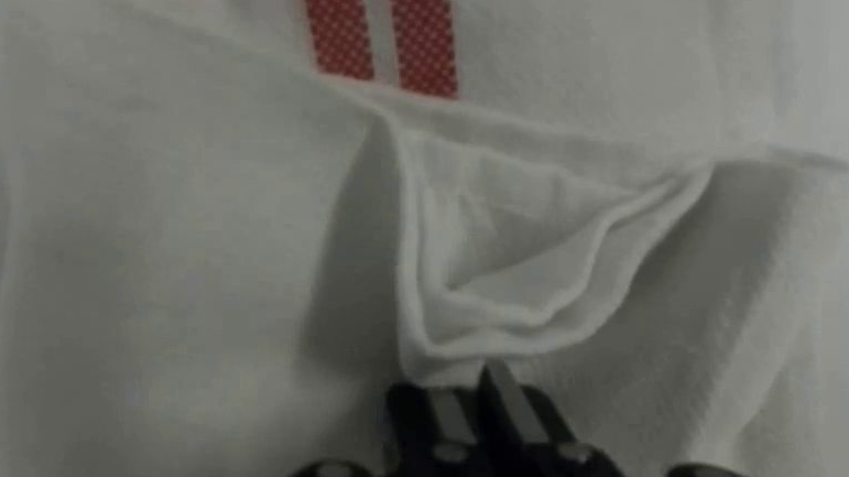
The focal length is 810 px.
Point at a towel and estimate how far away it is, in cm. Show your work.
Pixel: (317, 226)
Edge pixels: (3, 283), (819, 283)
Apparent size = 819 - 3 = 816 px
Actual size ≈ 16.8 cm
Distance = focal length × actual size / apparent size = 810 × 16.8 / 816 = 16.7 cm
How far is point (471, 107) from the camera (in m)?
0.161
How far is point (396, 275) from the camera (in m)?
0.160
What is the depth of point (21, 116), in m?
0.152
